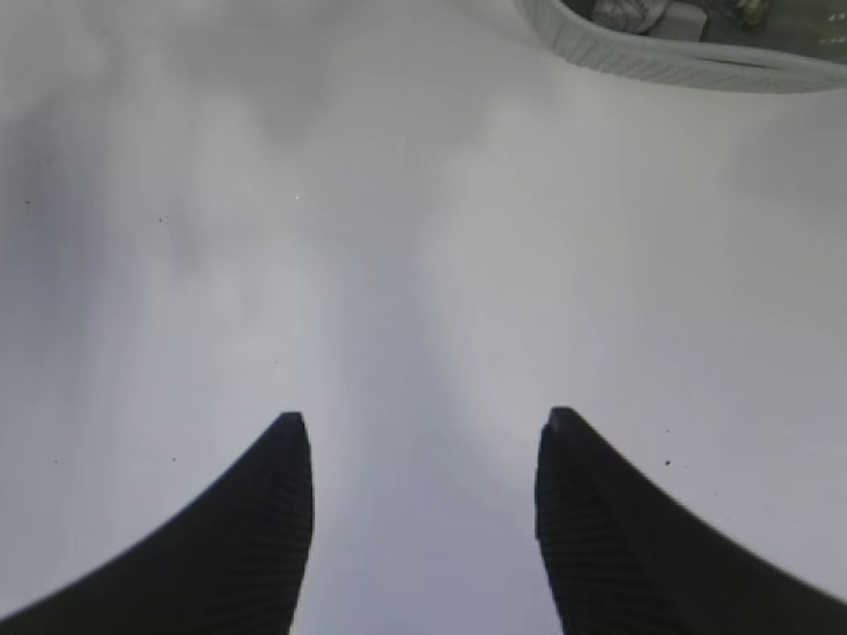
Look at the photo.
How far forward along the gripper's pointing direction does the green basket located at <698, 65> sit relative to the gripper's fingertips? 4.8 inches
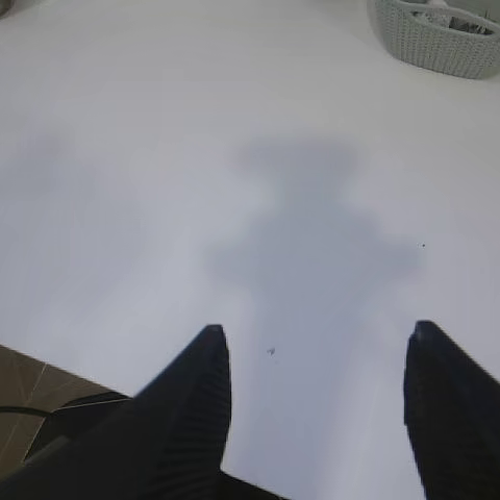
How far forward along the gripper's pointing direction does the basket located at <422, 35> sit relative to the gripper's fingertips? 14.1 inches
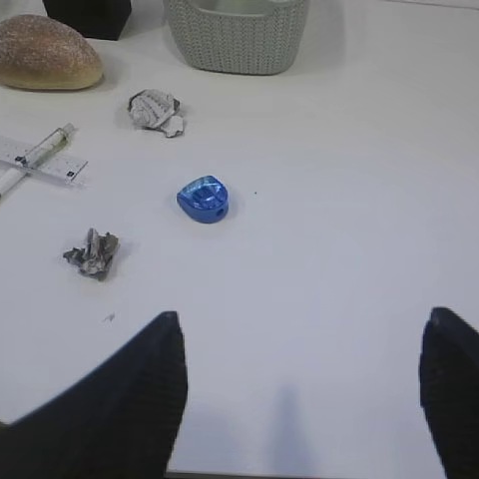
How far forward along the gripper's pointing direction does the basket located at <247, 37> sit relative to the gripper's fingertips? 16.8 inches
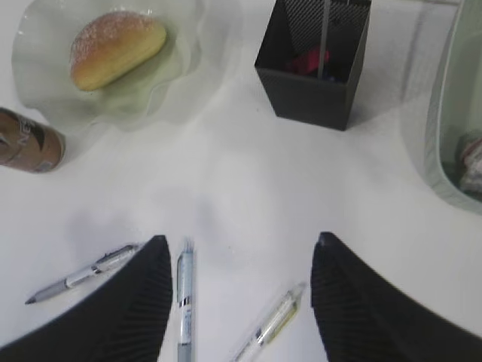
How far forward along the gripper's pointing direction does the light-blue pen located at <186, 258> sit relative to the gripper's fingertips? 7.6 inches
